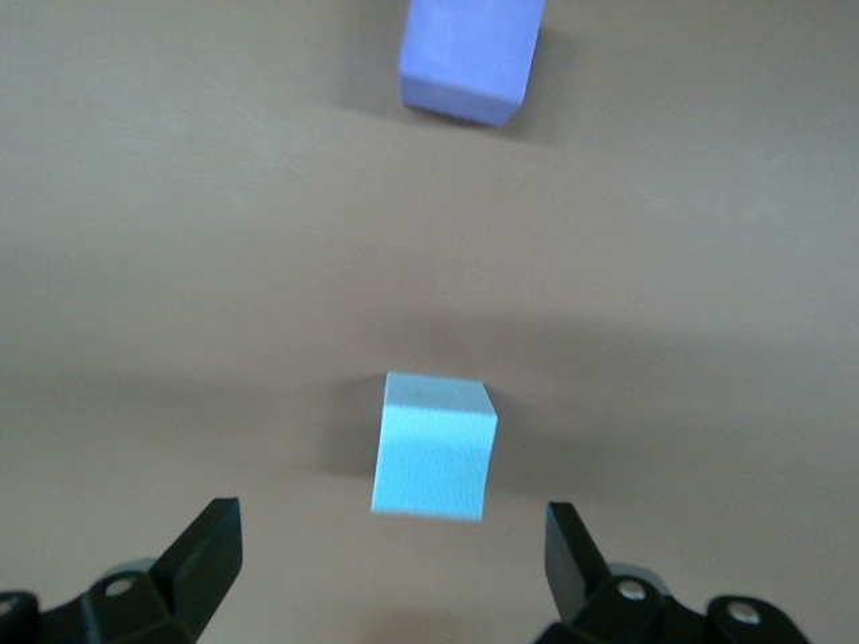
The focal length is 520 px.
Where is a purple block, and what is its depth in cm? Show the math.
Pixel: (470, 55)
Opposite edges: (403, 40), (530, 66)
Apparent span = sqrt((530 - 403)**2 + (66 - 40)**2) = 130 px
Physical span ~ 5.9 cm
Distance = focal length * physical span / apparent span = 520 * 5.9 / 130 = 23.6 cm
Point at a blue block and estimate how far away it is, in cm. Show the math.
Pixel: (432, 447)
Opposite edges: (379, 441), (491, 454)
Apparent span = sqrt((491 - 379)**2 + (454 - 441)**2) = 113 px
Physical span ~ 5.8 cm
Distance = focal length * physical span / apparent span = 520 * 5.8 / 113 = 26.7 cm
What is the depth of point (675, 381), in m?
0.335
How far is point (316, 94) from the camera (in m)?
0.288
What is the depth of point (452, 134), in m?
0.297
